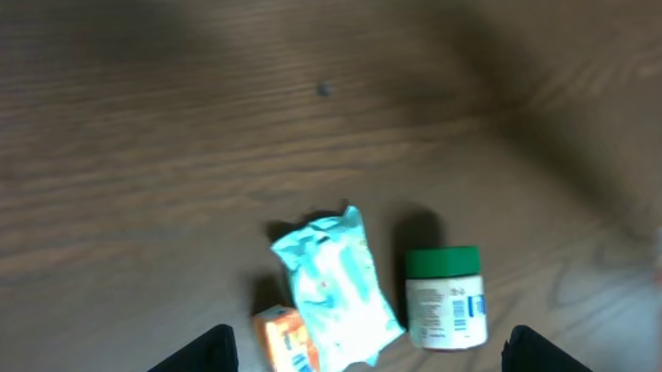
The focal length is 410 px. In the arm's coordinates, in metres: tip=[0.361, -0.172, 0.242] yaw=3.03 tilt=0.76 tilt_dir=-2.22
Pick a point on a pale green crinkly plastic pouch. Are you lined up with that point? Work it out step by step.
Pale green crinkly plastic pouch: pixel (324, 252)
Where the gripper would land if lowered straight down: (227, 296)
Error right in the image ≈ 0.070 m
Error up in the image ≈ 0.035 m
Image right, in the arm's axes = (cos(yaw), sin(yaw)) = (cos(3.03), sin(3.03)) = (-0.994, 0.111)
Image up, in the arm's axes = (-sin(yaw), cos(yaw)) = (-0.111, -0.994)
Move = error right * image right + error up * image up = 0.070 * (-0.994, 0.111) + 0.035 * (-0.111, -0.994) = (-0.073, -0.027) m
Target = tip + move = (0.361, -0.172) + (-0.073, -0.027) = (0.288, -0.199) m
Distance to move = sqrt((-0.073)^2 + (-0.027)^2) = 0.078 m
Lined up (within 0.02 m)? 0.078 >= 0.02, so no
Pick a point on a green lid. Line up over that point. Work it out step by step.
Green lid: pixel (449, 261)
Where the gripper would land if lowered straight down: (227, 296)
Error right in the image ≈ 0.164 m
Error up in the image ≈ 0.028 m
Image right, in the arm's axes = (cos(yaw), sin(yaw)) = (cos(3.03), sin(3.03)) = (-0.994, 0.111)
Image up, in the arm's axes = (-sin(yaw), cos(yaw)) = (-0.111, -0.994)
Move = error right * image right + error up * image up = 0.164 * (-0.994, 0.111) + 0.028 * (-0.111, -0.994) = (-0.166, -0.010) m
Target = tip + move = (0.361, -0.172) + (-0.166, -0.010) = (0.195, -0.182) m
Distance to move = sqrt((-0.166)^2 + (-0.010)^2) = 0.166 m
Lined up before moving (within 0.02 m)? 0.166 >= 0.02, so no
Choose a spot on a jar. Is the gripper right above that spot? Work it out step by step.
Jar: pixel (446, 308)
Where the gripper would land if lowered straight down: (227, 296)
Error right in the image ≈ 0.163 m
Error up in the image ≈ -0.010 m
Image right, in the arm's axes = (cos(yaw), sin(yaw)) = (cos(3.03), sin(3.03)) = (-0.994, 0.111)
Image up, in the arm's axes = (-sin(yaw), cos(yaw)) = (-0.111, -0.994)
Move = error right * image right + error up * image up = 0.163 * (-0.994, 0.111) + (-0.010) * (-0.111, -0.994) = (-0.161, 0.028) m
Target = tip + move = (0.361, -0.172) + (-0.161, 0.028) = (0.200, -0.144) m
Distance to move = sqrt((-0.161)^2 + 0.028^2) = 0.163 m
Lined up (within 0.02 m)? 0.163 >= 0.02, so no
